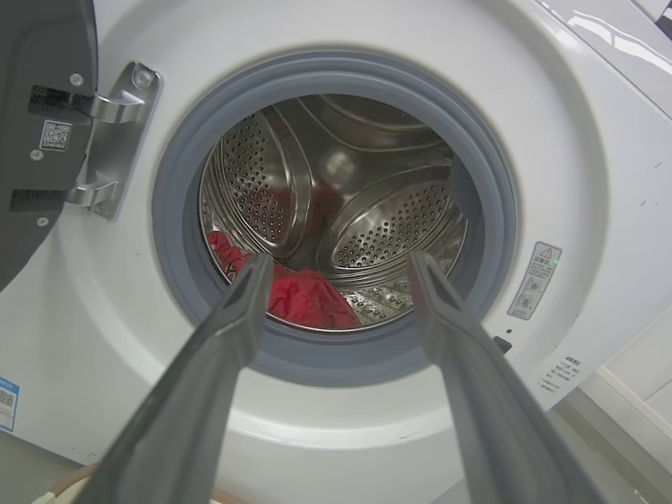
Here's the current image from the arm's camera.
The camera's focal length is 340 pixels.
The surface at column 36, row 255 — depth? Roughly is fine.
325 mm
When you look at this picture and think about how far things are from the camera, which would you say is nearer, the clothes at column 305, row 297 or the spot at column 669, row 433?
The clothes
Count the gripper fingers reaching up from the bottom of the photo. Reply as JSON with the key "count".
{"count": 2}
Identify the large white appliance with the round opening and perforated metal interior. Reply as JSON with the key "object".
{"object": "washing machine"}
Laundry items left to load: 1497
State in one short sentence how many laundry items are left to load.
There are 1497 laundry items left to load.
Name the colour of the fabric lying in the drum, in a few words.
Red
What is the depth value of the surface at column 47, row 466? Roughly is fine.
476 mm
